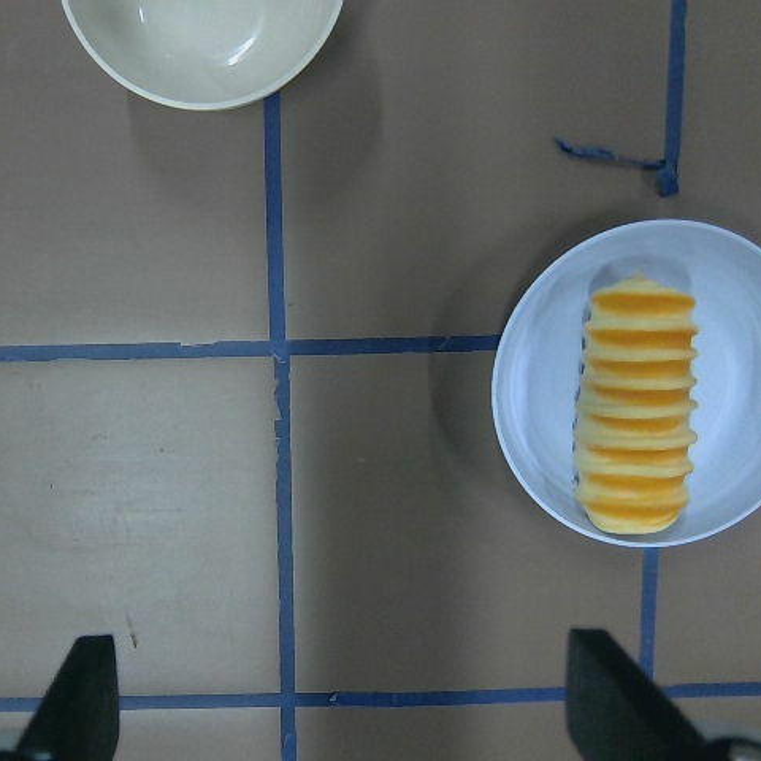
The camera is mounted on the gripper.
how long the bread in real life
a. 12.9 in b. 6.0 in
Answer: b. 6.0 in
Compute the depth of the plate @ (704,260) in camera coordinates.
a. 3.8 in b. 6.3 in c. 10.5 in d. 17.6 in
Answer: d. 17.6 in
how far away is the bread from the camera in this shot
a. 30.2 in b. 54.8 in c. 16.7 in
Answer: c. 16.7 in
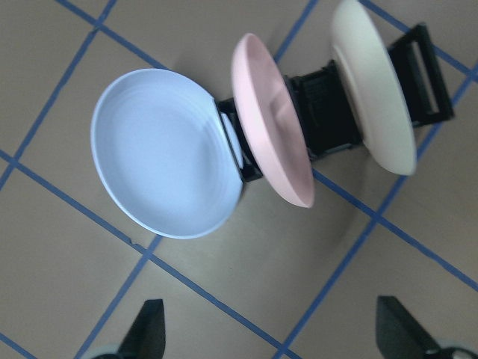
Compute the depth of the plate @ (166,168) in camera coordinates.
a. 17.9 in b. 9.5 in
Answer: a. 17.9 in
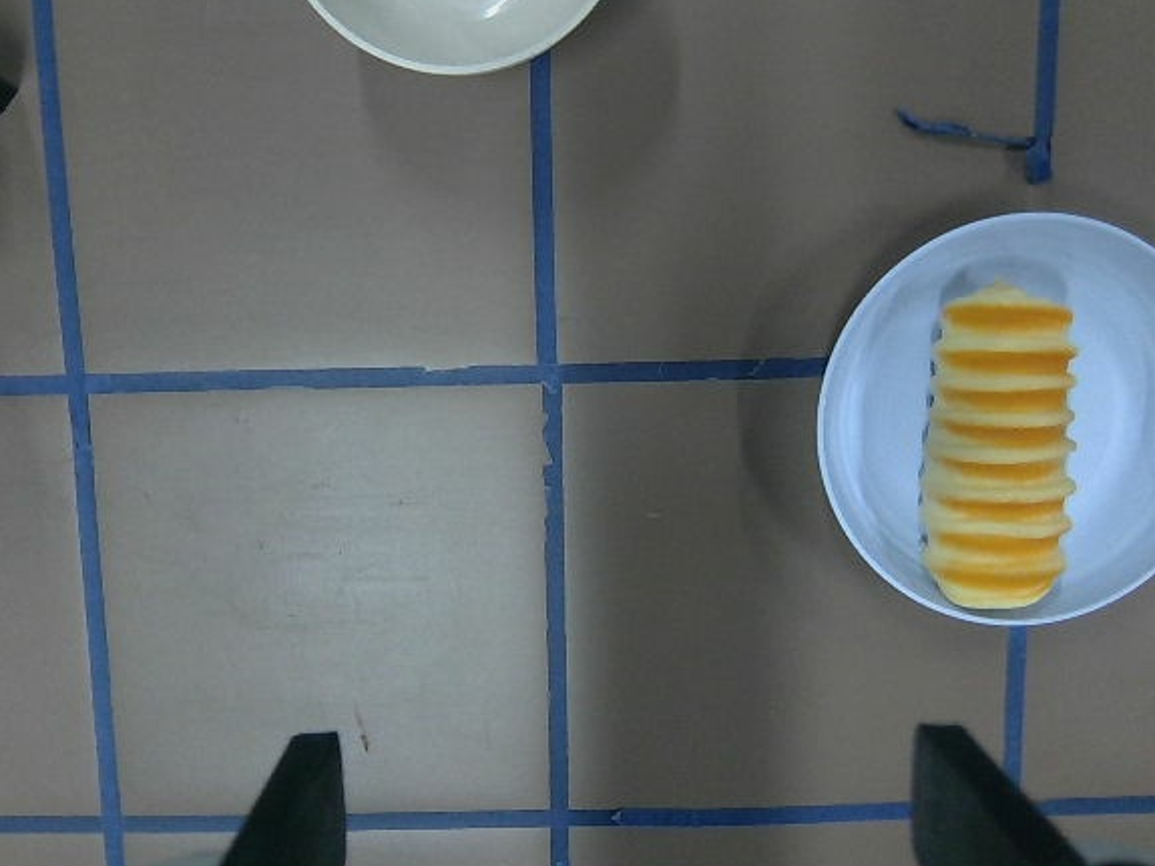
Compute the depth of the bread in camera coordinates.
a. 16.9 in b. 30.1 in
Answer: a. 16.9 in
